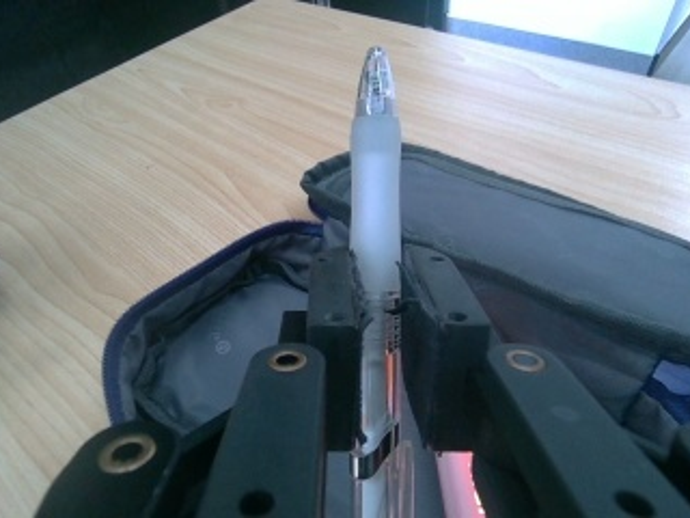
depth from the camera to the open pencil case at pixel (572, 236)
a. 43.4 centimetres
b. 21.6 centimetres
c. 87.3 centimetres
b. 21.6 centimetres

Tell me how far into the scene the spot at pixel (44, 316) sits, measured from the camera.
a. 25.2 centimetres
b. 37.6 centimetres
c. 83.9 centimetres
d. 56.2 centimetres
a. 25.2 centimetres

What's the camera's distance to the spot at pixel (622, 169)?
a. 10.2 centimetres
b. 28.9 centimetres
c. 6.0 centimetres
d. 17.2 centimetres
b. 28.9 centimetres

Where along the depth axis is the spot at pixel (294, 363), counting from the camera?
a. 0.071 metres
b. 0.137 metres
a. 0.071 metres

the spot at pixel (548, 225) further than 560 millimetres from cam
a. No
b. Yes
a. No

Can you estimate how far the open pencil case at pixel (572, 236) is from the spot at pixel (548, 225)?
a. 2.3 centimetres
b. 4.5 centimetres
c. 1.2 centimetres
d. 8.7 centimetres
c. 1.2 centimetres

